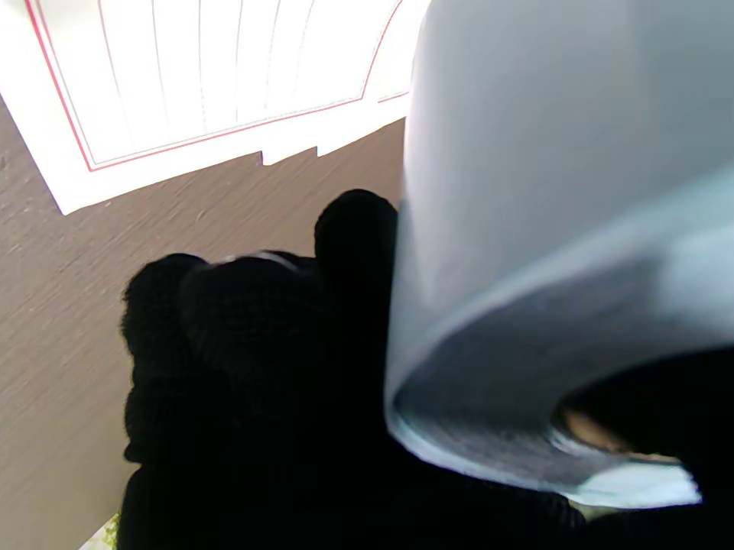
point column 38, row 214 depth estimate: 17.2 cm
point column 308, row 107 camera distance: 23.4 cm
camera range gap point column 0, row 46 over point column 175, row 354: 5.0 cm
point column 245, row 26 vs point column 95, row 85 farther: point column 245, row 26
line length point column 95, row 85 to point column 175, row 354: 13.0 cm
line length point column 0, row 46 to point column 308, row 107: 13.6 cm
